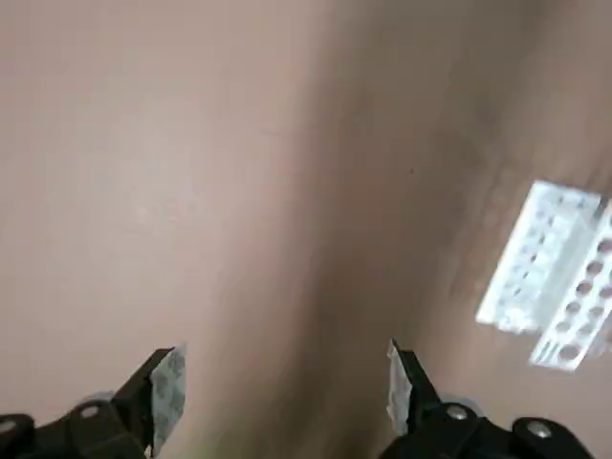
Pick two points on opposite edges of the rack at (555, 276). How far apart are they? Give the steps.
Actual size ≈ 21.2 cm
Edge pixels: (534, 333), (596, 192)
Apparent size = √((596 - 534)² + (333 - 192)²) = 154 px
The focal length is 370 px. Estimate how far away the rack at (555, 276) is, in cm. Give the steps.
Distance from the camera = focal length × actual size / apparent size = 370 × 21.2 / 154 = 50.9 cm
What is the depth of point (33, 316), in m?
0.49
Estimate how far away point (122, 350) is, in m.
0.52
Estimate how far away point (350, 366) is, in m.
0.57
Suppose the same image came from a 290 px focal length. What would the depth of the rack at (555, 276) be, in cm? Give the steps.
Distance from the camera = focal length × actual size / apparent size = 290 × 21.2 / 154 = 39.9 cm
